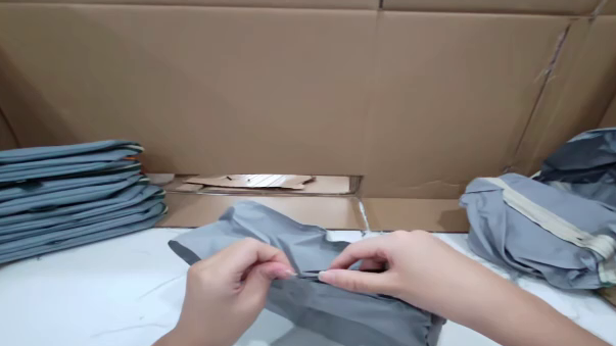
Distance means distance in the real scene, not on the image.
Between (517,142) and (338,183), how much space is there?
40.3 cm

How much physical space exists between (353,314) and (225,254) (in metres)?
0.114

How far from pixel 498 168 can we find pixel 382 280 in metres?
0.601

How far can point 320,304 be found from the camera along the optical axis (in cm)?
23.3

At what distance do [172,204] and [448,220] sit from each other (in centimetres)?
57.2

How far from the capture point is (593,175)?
0.550m

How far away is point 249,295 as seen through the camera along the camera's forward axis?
21.1 centimetres

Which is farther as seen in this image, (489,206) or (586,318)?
(489,206)

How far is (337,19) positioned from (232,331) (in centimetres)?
61.3

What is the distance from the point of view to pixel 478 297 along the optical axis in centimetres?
16.5

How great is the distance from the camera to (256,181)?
2.675 feet

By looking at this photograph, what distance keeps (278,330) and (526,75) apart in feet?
2.205

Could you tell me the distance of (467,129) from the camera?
63.8 cm

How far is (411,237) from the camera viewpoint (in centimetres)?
20.3

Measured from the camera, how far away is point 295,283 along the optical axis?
9.35 inches

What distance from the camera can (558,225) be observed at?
45.0 cm

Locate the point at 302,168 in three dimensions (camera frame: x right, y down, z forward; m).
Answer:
(-0.010, -0.010, 0.708)

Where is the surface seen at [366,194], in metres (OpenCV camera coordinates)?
(0.132, 0.064, 0.709)

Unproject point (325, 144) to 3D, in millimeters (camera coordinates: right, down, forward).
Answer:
(38, -74, 674)
